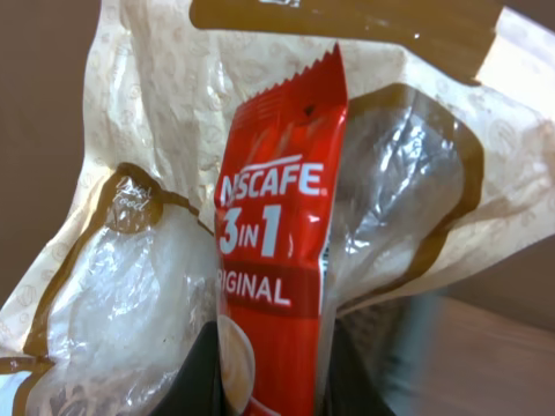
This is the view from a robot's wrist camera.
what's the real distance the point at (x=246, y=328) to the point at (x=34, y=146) I'd say 0.423 m.
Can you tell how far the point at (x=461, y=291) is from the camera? Maybe 0.603 m.
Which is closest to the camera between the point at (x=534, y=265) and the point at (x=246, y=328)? It's the point at (x=246, y=328).
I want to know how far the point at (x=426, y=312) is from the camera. About 0.588 m.
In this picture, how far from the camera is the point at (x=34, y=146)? Roughly 0.391 m.
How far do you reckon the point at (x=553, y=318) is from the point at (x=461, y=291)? Estimated: 0.123 m.
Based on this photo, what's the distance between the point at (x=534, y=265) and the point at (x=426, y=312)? Around 0.162 m, point to point.
